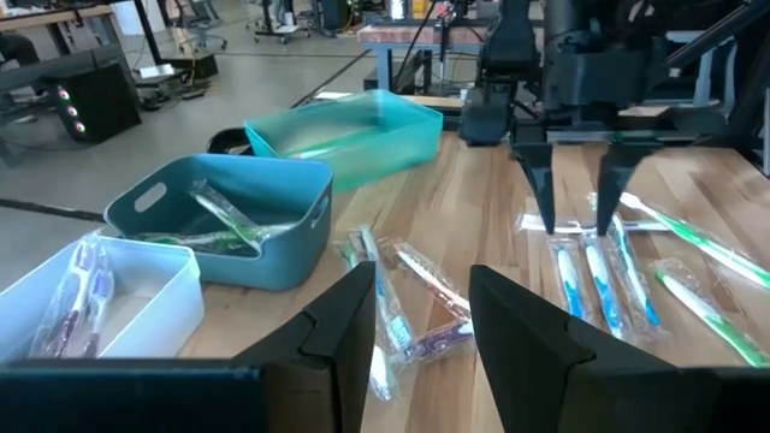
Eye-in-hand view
**The purple-bristled toothbrush at [102, 290] is fixed in place; which horizontal direction should the blue bin at [277, 188] be shifted to reach it?**
left

**So the gripper's too far from the purple-bristled toothbrush at [102, 290] — which way should it move in the image, up or down?**
down

